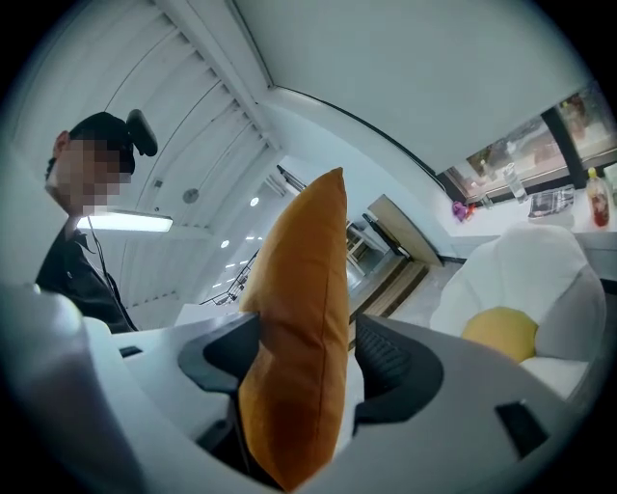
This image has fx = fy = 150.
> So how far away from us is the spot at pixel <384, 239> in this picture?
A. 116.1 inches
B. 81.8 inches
B.
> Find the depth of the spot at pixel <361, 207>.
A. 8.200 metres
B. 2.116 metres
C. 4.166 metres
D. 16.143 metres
B.
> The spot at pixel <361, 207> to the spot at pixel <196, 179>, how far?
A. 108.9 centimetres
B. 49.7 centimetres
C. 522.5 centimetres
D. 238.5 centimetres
D.
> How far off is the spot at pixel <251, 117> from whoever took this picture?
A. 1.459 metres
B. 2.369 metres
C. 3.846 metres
A.
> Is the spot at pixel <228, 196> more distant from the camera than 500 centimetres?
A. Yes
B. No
B.
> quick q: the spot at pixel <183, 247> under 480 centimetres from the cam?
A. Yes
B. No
A.
